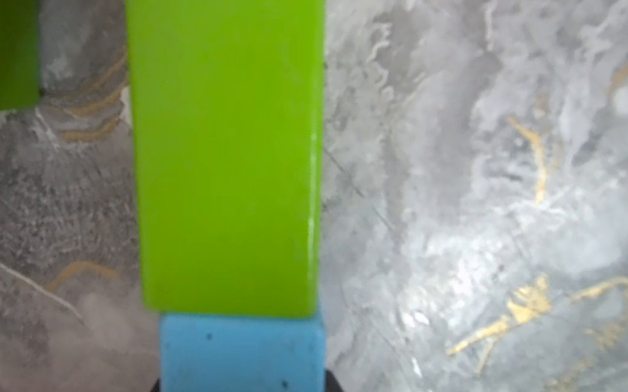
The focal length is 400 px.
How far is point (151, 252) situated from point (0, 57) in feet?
0.15

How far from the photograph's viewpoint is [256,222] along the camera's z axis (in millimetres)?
61

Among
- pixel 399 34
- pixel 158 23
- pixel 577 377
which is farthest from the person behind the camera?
pixel 577 377

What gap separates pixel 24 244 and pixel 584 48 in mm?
125

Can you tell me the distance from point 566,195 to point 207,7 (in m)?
0.08

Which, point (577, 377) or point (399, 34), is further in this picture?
point (577, 377)

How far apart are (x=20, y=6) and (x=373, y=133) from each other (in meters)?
0.07

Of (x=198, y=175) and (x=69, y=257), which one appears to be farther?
(x=69, y=257)

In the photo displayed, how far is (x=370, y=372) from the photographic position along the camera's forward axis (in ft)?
0.33

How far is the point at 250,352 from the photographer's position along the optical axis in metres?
0.07

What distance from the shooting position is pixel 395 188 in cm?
9.0

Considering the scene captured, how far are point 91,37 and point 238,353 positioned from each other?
0.215 feet

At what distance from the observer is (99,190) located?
0.08 m

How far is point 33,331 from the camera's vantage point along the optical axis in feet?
0.30

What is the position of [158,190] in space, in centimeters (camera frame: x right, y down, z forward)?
(-2.4, -0.1, 5.8)

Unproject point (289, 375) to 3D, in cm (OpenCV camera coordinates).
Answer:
(-0.5, 2.8, 7.1)

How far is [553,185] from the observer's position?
9.3 cm

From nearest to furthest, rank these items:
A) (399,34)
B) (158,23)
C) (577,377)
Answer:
(158,23) → (399,34) → (577,377)

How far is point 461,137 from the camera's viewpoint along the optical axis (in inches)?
3.48

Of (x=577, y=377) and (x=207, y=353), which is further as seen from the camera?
(x=577, y=377)

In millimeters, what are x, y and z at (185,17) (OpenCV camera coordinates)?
(-18, -23, 52)

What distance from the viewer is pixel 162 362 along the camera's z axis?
68 mm
